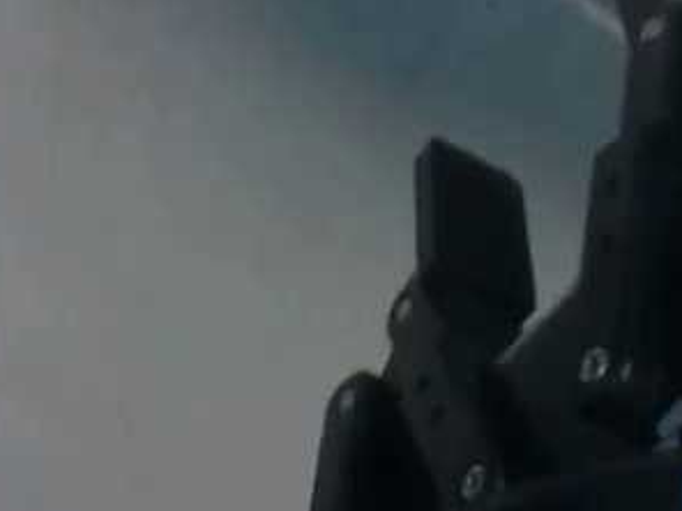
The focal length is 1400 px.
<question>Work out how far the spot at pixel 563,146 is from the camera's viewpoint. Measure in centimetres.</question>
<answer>around 51.8 cm</answer>
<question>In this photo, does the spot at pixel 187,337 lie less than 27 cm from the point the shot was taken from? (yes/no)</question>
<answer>no</answer>
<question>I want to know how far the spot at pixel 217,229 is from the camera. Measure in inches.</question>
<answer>around 20.7 in</answer>
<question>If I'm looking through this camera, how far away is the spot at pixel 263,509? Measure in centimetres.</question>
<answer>around 54.5 cm</answer>
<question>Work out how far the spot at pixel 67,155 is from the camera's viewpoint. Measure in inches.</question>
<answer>around 20.6 in</answer>
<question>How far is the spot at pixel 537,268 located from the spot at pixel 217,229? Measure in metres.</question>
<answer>around 0.122 m</answer>
